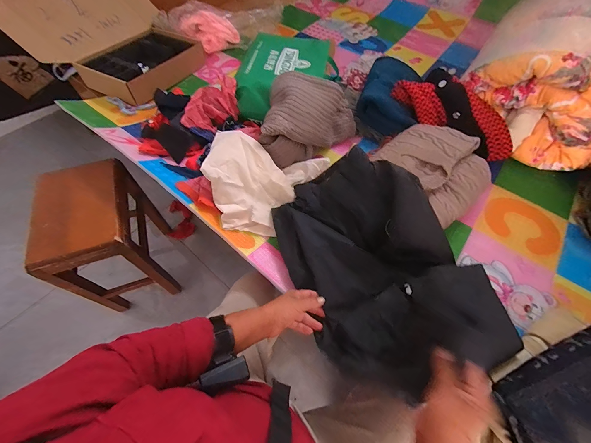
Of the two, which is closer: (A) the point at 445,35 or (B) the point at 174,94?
(B) the point at 174,94

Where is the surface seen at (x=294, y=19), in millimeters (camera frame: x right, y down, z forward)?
(-5, -1003, 1292)

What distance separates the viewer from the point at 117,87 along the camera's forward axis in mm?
952

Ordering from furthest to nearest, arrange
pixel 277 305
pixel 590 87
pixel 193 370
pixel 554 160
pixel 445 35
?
pixel 445 35, pixel 554 160, pixel 590 87, pixel 277 305, pixel 193 370

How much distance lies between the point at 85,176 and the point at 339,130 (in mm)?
775

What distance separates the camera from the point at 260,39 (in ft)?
3.14

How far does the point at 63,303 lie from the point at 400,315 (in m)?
1.33

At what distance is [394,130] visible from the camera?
81.7cm

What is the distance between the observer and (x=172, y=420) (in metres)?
0.25

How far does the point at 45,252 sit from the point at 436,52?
163.0 cm

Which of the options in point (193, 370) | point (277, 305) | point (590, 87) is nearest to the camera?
point (193, 370)

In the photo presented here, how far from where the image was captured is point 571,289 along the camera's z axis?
24.22 inches

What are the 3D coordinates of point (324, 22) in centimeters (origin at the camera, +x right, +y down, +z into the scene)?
(14.5, -100.9, 131.7)

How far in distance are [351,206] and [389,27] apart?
3.880 feet

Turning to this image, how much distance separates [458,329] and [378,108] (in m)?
0.64

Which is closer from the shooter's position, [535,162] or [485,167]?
[485,167]

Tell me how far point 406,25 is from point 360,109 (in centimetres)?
84.4

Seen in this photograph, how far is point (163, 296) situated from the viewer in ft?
4.08

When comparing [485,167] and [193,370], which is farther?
[485,167]

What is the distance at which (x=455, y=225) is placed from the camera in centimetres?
69.5

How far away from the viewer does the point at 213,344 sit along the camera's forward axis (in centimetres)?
39.1

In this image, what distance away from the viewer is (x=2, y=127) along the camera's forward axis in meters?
1.63

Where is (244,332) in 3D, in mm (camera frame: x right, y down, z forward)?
(-83, 180, 424)
